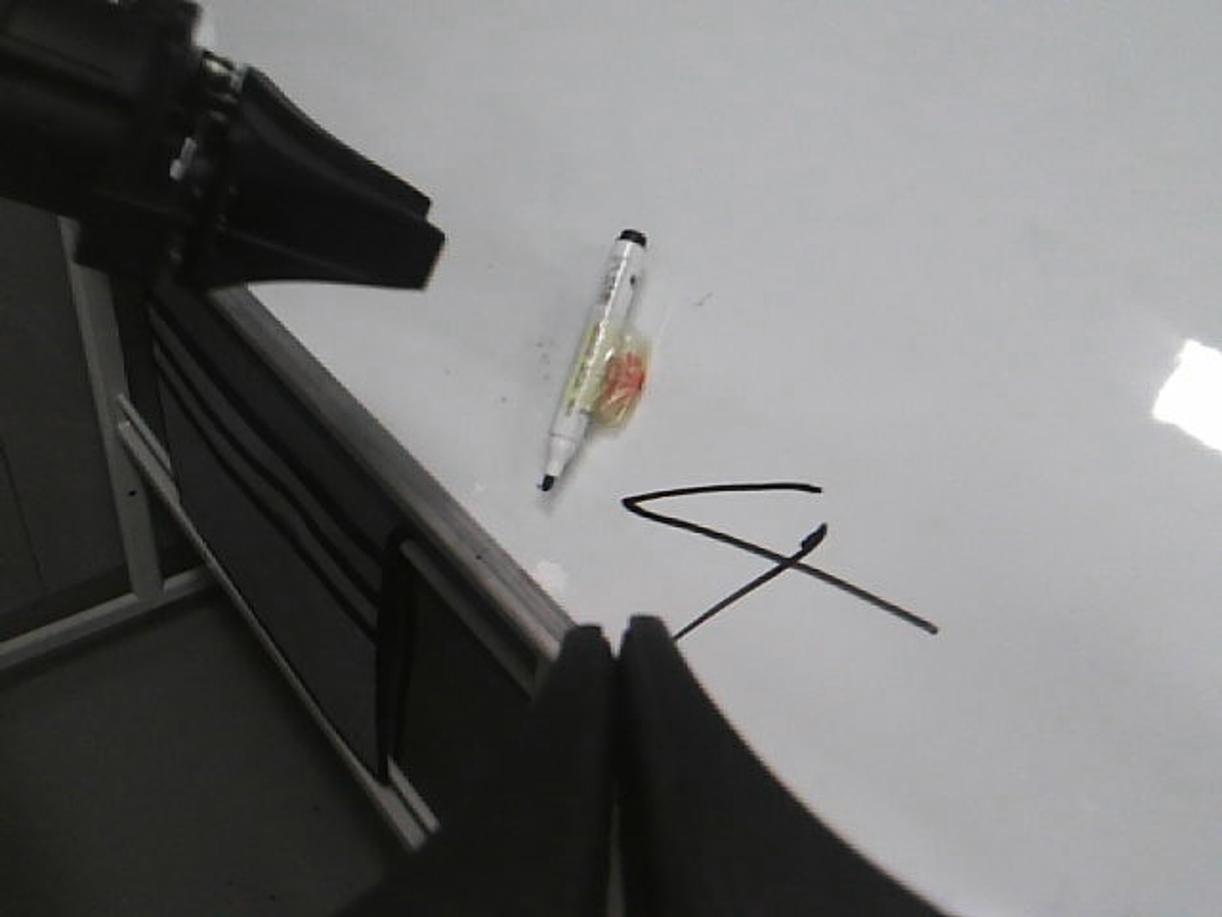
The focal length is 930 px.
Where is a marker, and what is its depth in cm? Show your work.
Location: (608, 316)
Opposite edges: (549, 490), (637, 231)
Size in the image = √((637 - 549)² + (490 - 231)²) = 274 px
Real size ≈ 13.2 cm
Depth = focal length × real size / size in the image = 930 × 13.2 / 274 = 44.8 cm
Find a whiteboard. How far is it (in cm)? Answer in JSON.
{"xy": [930, 300], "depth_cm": 39.1}
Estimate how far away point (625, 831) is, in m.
0.094
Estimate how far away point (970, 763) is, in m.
0.329
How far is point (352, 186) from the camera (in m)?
0.270
